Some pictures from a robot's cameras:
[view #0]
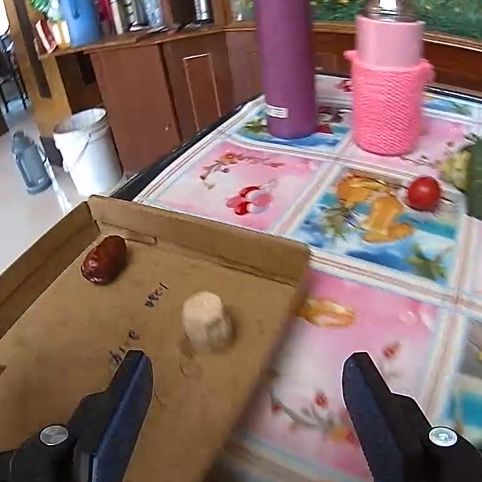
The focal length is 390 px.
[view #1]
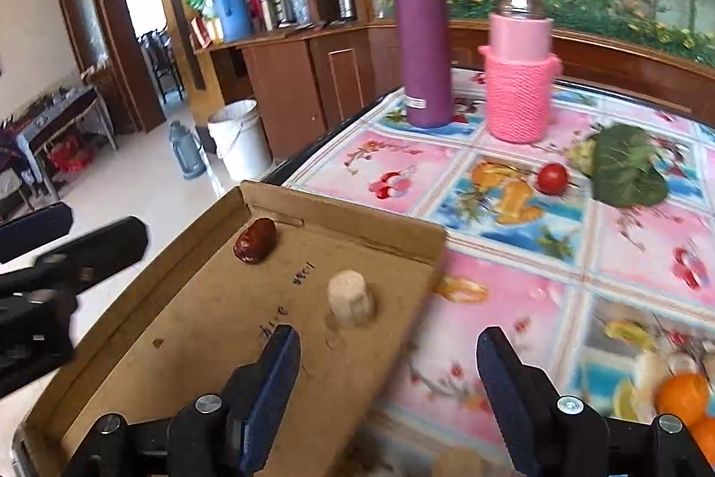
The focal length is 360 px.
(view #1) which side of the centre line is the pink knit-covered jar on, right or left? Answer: Right
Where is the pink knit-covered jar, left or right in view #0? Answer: Right
